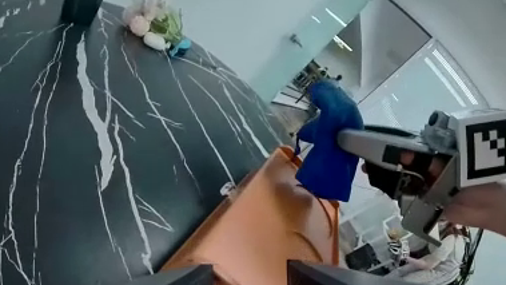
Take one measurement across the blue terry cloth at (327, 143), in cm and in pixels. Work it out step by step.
True size ≈ 14.1 cm
Endpoints: (321, 197), (335, 85)
Apparent size = √((335 − 321)² + (197 − 85)²) = 113 px
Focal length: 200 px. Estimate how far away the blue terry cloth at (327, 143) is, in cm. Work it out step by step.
Distance from the camera = focal length × true size ÷ apparent size = 200 × 14.1 ÷ 113 = 25.0 cm
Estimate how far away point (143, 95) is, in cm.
28.5
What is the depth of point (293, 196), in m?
0.248
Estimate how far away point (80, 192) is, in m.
0.148
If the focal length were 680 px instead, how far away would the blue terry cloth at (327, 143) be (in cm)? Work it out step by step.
Distance from the camera = focal length × true size ÷ apparent size = 680 × 14.1 ÷ 113 = 84.8 cm
